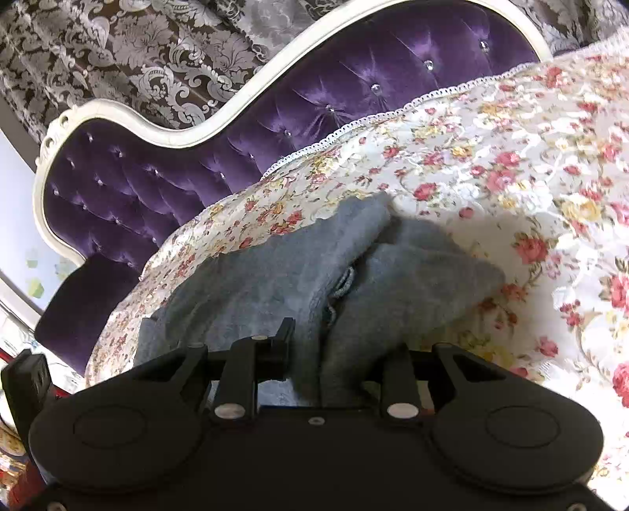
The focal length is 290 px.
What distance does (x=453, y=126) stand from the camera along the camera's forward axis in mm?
280

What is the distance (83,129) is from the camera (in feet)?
1.781

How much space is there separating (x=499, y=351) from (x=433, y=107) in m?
0.317

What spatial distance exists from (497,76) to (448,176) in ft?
0.858

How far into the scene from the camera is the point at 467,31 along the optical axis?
0.293 metres

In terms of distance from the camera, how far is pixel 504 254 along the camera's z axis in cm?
15.7

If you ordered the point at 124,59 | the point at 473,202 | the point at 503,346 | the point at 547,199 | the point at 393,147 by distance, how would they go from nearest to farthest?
the point at 503,346
the point at 547,199
the point at 473,202
the point at 393,147
the point at 124,59

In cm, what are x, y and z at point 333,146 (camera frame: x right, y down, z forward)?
(2.2, -16.0, 40.1)

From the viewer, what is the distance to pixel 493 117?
24.7 cm

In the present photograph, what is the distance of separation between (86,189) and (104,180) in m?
0.069

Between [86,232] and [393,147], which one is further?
[86,232]

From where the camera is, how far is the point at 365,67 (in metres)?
0.378

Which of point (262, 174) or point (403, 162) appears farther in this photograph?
point (262, 174)

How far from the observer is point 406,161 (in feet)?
0.950

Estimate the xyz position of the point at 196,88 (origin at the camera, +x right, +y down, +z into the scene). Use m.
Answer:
(-0.258, -0.359, 0.508)

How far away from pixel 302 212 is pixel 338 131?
19.3 centimetres

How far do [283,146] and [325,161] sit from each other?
158mm

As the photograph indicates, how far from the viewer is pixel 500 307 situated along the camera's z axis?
0.459 feet

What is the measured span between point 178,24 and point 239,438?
2.262ft

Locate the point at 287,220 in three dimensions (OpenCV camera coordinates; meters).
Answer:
(-0.038, -0.046, 0.356)

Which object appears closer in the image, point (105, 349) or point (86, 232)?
point (105, 349)

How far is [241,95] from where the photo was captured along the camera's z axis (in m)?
0.487

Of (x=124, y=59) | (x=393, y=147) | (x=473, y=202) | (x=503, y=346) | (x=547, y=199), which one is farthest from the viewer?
(x=124, y=59)
